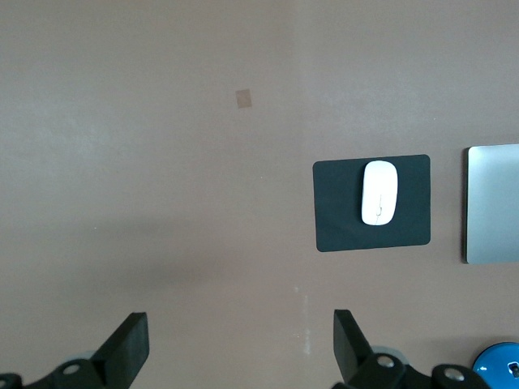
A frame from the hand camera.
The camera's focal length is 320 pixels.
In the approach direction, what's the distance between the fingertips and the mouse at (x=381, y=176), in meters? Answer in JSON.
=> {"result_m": 0.377}
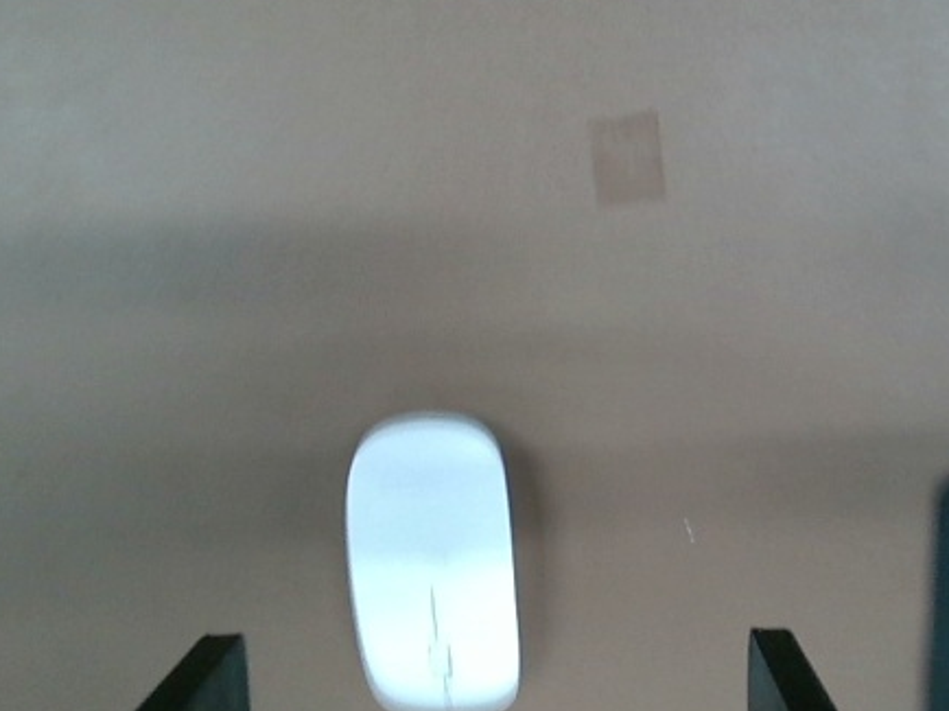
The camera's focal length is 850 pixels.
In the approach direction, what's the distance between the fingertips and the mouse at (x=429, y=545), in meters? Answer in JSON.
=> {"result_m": 0.136}
